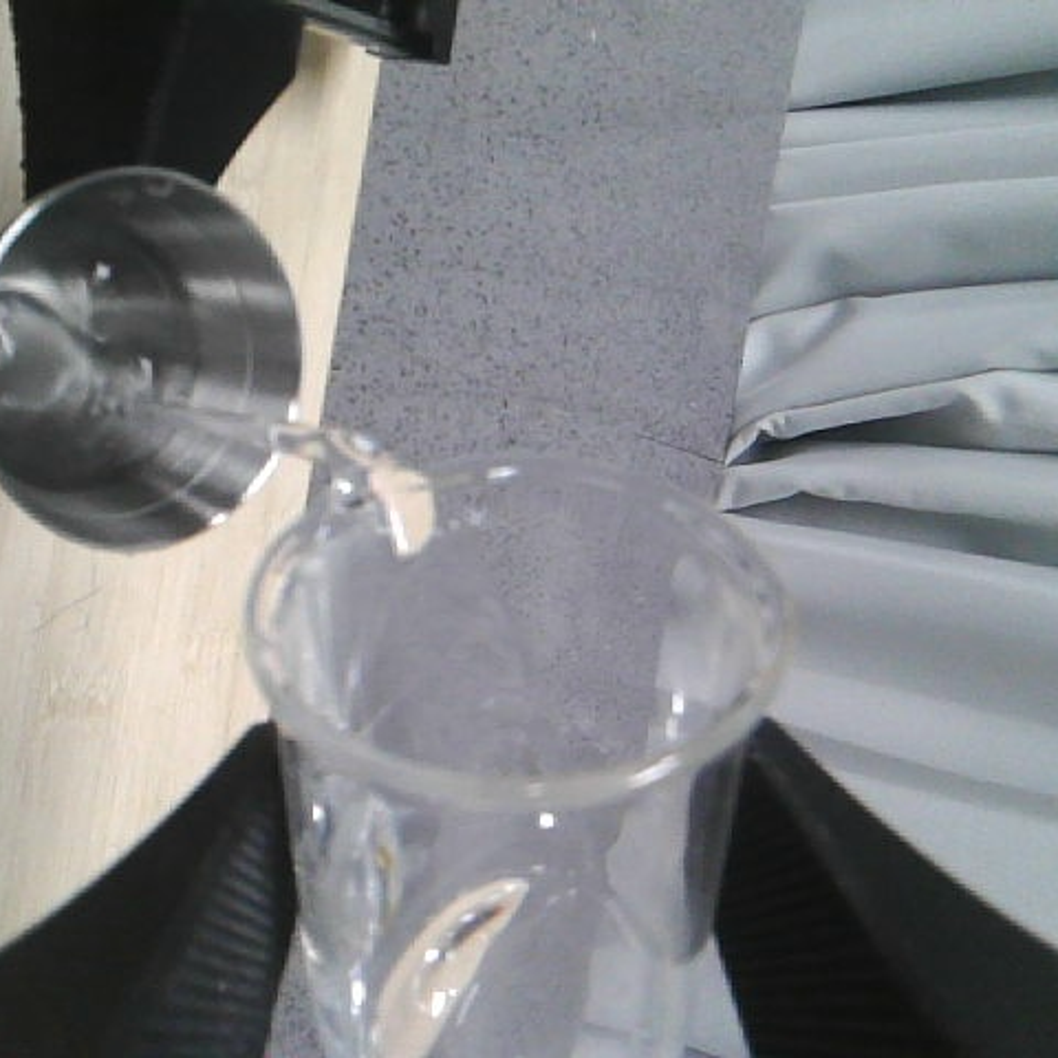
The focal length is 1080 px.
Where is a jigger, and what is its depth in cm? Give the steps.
Pixel: (111, 358)
Edge pixels: (17, 221), (244, 496)
Apparent size = √((244 - 17)² + (496 - 221)²) = 357 px
Actual size ≈ 4.5 cm
Depth = focal length × actual size / apparent size = 1080 × 4.5 / 357 = 13.6 cm
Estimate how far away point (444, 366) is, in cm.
40.4
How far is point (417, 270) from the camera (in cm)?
38.4
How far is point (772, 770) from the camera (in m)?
0.100
